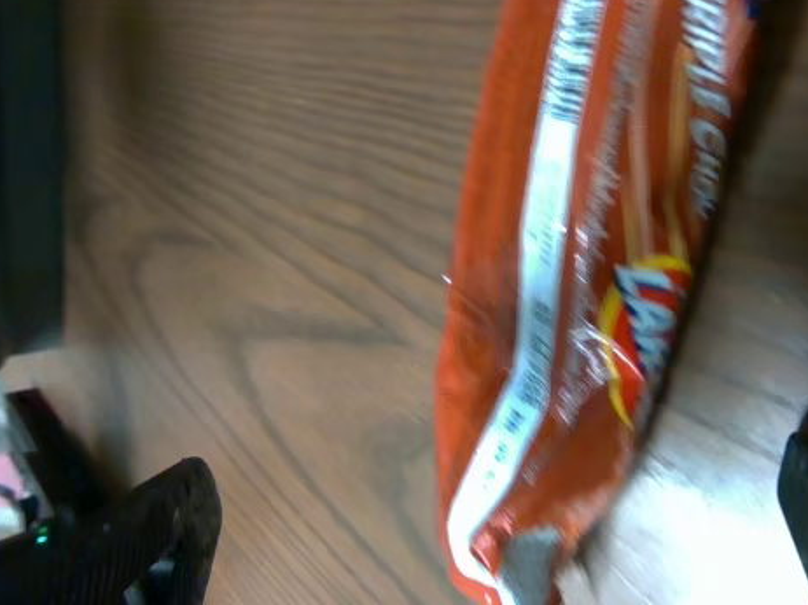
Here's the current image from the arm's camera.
How far to the left or right of where the gripper is pointing is the red snack packet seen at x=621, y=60? In mm, please.
Maybe 21 mm to the right.

Hand frame: the red snack packet's up/down offset from the tool axis? In mm, please.
Jog 67 mm up.

How far to go forward till I'm level with the red snack packet? In mm, please.
The red snack packet: 25 mm.

